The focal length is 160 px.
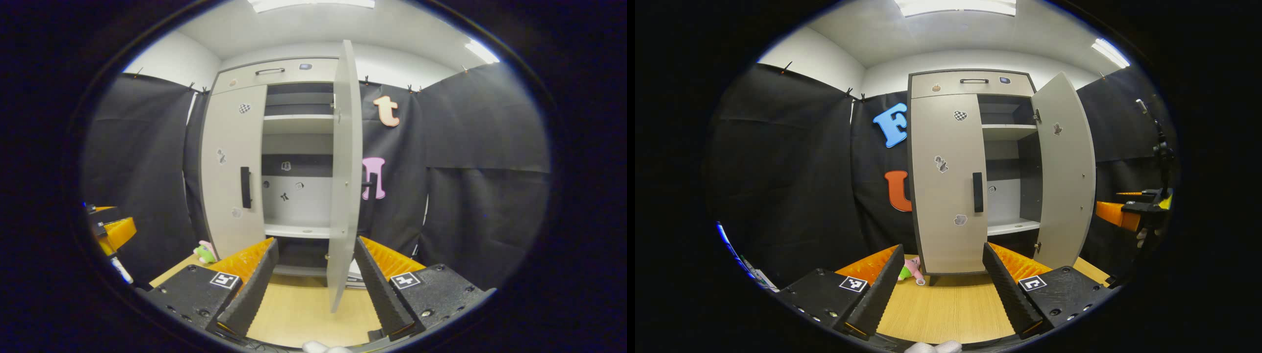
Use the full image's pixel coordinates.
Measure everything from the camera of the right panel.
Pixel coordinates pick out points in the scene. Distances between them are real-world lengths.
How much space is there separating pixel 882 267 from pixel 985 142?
0.791 meters

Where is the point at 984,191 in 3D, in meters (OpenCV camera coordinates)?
(0.118, 0.047, 0.500)

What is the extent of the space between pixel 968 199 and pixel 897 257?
405 mm

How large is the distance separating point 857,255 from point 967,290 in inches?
29.44

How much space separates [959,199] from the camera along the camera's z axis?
510 millimetres

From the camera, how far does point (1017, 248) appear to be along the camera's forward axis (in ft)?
2.359

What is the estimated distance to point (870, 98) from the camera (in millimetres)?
1006

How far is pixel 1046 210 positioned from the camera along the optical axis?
48.9cm

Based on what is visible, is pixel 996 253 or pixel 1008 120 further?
pixel 1008 120

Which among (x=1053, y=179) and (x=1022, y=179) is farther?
(x=1022, y=179)

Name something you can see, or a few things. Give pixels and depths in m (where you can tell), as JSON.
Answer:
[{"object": "plush toy", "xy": [911, 269], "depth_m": 0.666}, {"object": "desk", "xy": [952, 309]}, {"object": "top drawer", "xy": [972, 84], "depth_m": 0.501}]

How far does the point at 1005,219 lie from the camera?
805 mm

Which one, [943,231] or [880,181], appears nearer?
[943,231]

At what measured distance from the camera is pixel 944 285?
595mm

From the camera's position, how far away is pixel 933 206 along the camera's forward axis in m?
0.513

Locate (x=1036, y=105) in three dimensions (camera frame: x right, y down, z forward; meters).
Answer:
(0.335, -0.312, 0.461)

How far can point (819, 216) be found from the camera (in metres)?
0.622

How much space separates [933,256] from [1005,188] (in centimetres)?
52.8
